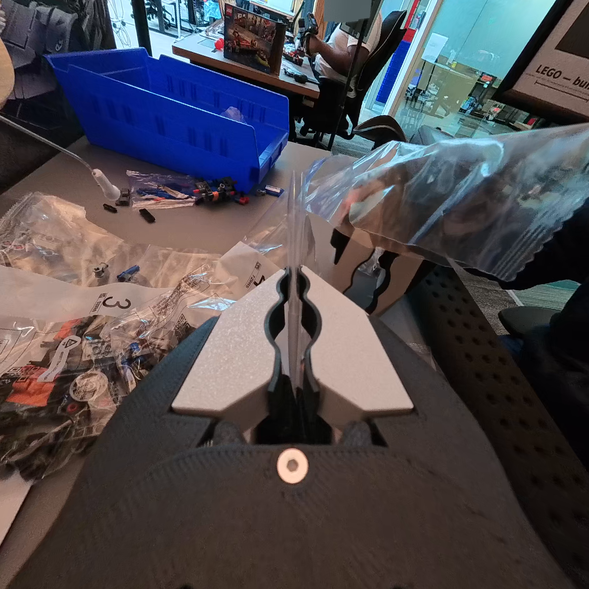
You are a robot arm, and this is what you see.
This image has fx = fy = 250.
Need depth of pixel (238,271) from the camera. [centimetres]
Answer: 25.4
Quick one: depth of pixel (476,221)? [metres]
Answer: 0.135
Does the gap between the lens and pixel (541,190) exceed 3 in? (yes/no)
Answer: Yes.
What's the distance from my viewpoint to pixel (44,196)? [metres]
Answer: 0.252
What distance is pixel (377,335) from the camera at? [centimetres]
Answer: 8.6
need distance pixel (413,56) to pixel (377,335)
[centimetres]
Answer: 454.1
